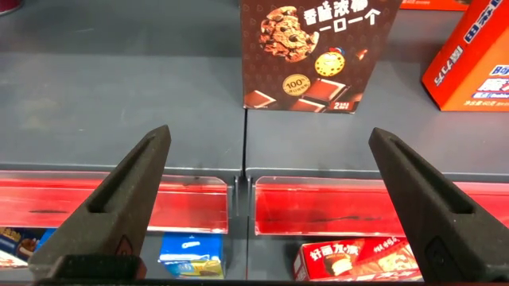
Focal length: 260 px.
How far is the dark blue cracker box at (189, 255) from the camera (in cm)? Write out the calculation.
Real span: about 10.2 cm
Edge pixels: (160, 255), (223, 255)
Span in pixels = 223 - 160 = 63 px
Depth = focal length * real span / span in pixels = 260 * 10.2 / 63 = 42.1 cm
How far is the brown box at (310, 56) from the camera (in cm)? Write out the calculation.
Real span: about 9.3 cm
Edge pixels: (242, 56), (378, 56)
Span in pixels = 378 - 242 = 136 px
Depth = focal length * real span / span in pixels = 260 * 9.3 / 136 = 17.8 cm
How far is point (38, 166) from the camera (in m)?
0.18
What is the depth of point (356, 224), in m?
0.19
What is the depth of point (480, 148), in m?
0.20
